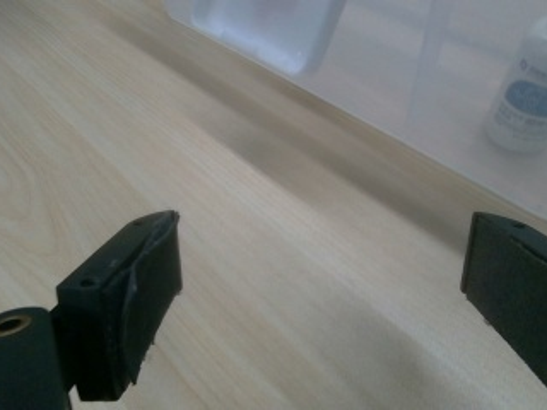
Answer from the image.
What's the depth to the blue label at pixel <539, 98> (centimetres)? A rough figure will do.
14 centimeters
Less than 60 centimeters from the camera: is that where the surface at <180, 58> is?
Yes
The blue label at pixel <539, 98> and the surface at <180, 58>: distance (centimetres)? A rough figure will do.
20 centimeters
